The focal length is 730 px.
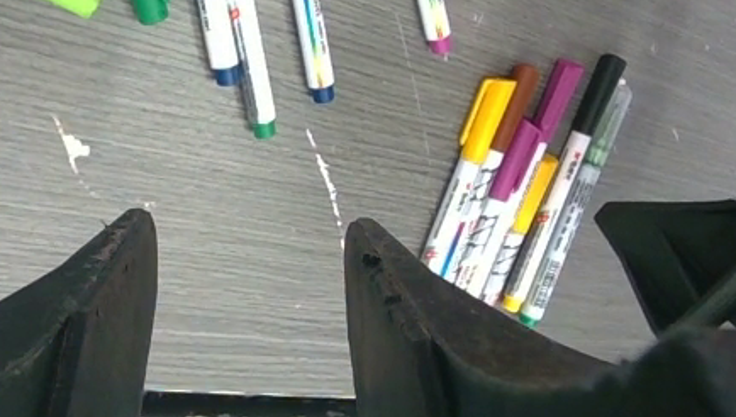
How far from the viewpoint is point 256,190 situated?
303 millimetres

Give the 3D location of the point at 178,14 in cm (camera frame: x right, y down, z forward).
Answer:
(-6.9, -7.1, 25.6)

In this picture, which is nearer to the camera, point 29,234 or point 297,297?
point 29,234

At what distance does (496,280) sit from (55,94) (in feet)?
0.79

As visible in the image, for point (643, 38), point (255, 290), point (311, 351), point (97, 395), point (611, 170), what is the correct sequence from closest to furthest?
point (97, 395)
point (255, 290)
point (311, 351)
point (643, 38)
point (611, 170)

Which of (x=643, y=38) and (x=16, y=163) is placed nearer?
(x=16, y=163)

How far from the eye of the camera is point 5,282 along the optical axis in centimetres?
25.9

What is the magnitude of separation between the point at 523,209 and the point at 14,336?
324mm

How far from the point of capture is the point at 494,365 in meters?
0.07

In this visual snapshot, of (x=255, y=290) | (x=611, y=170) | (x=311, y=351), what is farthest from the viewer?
(x=611, y=170)

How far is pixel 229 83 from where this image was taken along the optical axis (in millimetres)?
268

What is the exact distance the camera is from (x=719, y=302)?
307mm

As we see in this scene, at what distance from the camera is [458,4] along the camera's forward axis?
1.060 ft

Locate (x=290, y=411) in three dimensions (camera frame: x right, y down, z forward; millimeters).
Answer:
(-39, 98, 364)

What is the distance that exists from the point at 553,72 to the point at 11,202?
0.26 m

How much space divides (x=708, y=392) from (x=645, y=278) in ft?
1.08

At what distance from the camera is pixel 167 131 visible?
0.27 m

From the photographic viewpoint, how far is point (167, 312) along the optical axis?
11.90 inches

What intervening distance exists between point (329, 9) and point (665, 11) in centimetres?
20.1

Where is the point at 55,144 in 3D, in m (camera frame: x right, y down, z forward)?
(-0.112, -0.022, 0.250)

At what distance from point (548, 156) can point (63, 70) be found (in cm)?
24.3

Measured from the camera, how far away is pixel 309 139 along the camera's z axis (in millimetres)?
308

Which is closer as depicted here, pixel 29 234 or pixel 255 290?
pixel 29 234
